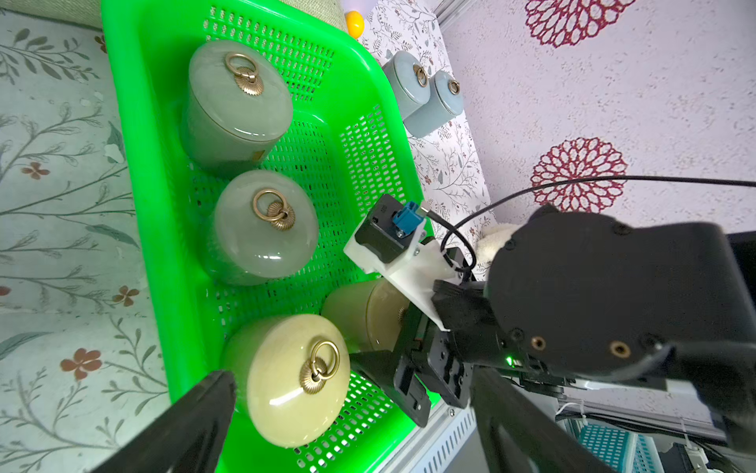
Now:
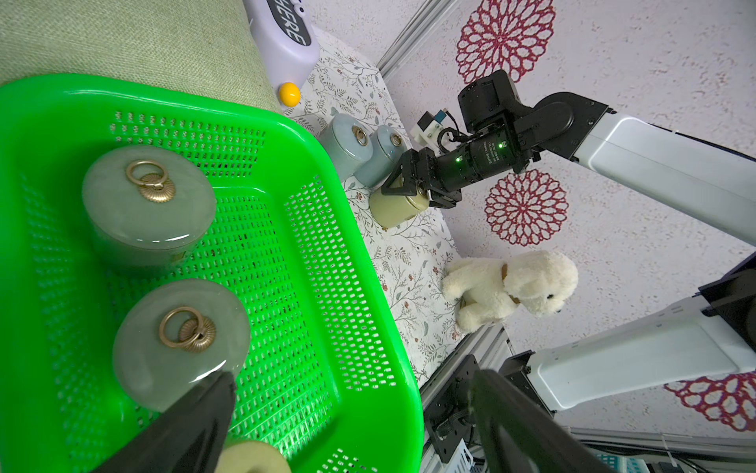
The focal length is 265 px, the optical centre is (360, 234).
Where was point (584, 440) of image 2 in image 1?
[597, 413]
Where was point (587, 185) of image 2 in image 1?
[654, 158]
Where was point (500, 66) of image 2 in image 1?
[576, 17]
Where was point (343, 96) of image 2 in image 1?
[399, 39]
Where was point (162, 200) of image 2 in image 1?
[253, 94]
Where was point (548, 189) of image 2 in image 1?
[607, 161]
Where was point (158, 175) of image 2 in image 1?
[250, 69]
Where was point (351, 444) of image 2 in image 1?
hidden
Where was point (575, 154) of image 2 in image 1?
moved
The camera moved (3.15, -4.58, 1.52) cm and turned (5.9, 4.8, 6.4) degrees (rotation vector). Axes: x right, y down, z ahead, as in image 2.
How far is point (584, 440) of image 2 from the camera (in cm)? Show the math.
In image 1: (597, 413)
Lens distortion: small, but non-square pixels can throw off triangulation
Estimated depth ≈ 62.2 cm
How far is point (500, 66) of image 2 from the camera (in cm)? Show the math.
In image 1: (576, 17)
Lens distortion: small, but non-square pixels can throw off triangulation
Estimated depth ≈ 63.8 cm
